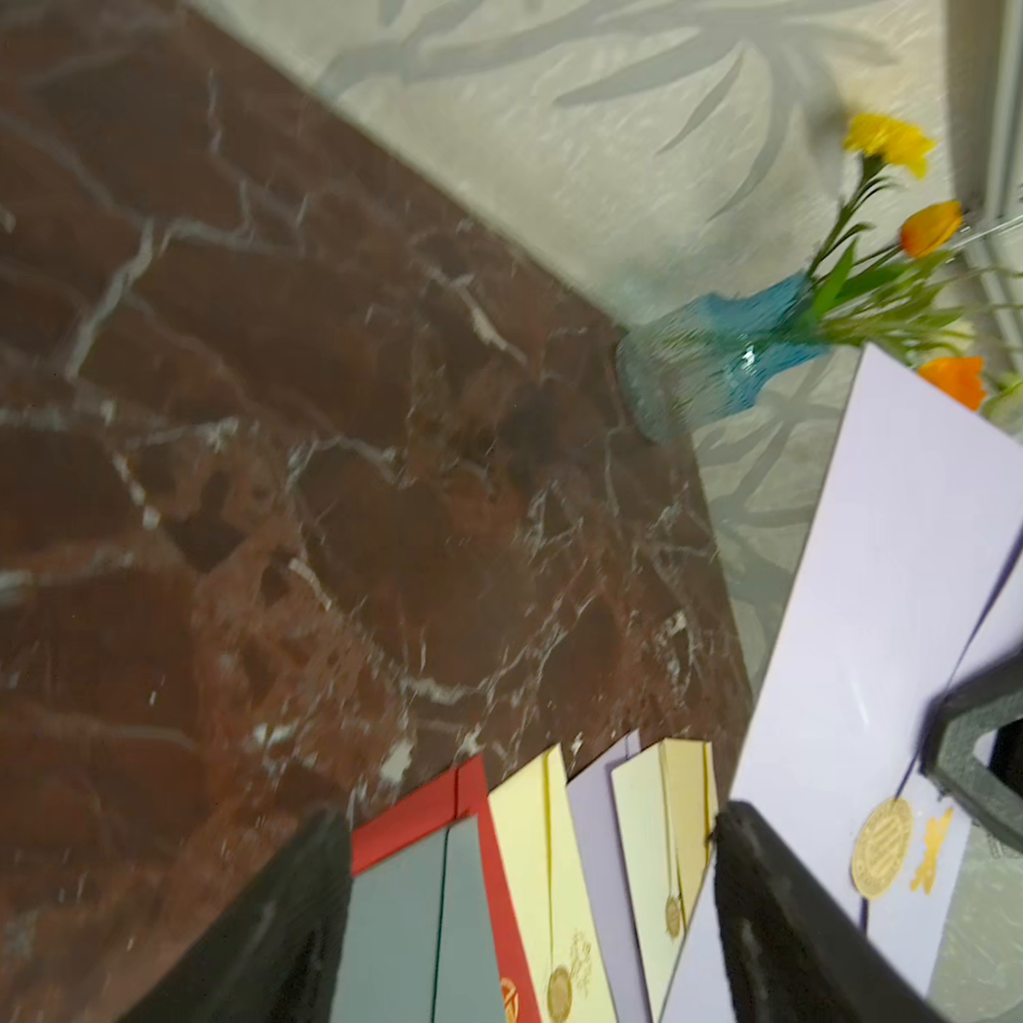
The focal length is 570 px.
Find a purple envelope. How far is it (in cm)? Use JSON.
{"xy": [589, 790], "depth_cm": 39.2}
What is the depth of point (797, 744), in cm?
13.5
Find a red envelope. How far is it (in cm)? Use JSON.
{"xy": [453, 797], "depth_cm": 29.7}
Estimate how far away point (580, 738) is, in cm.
40.3
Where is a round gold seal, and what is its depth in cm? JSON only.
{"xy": [885, 836], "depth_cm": 15.3}
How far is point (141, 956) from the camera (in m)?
0.183
